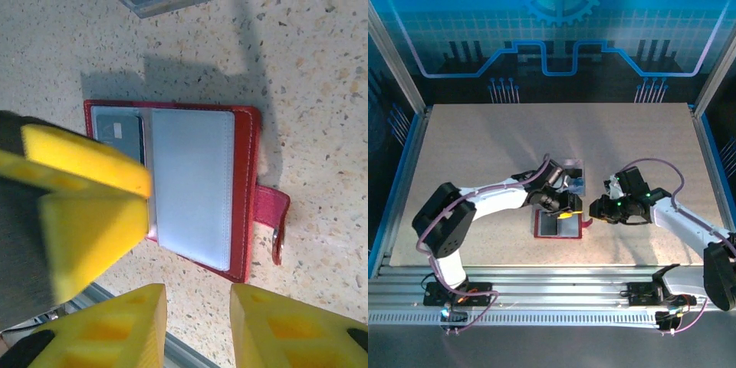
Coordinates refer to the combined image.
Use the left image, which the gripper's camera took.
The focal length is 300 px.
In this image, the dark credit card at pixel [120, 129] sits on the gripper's left.
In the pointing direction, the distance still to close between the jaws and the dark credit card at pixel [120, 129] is 14.2 centimetres.
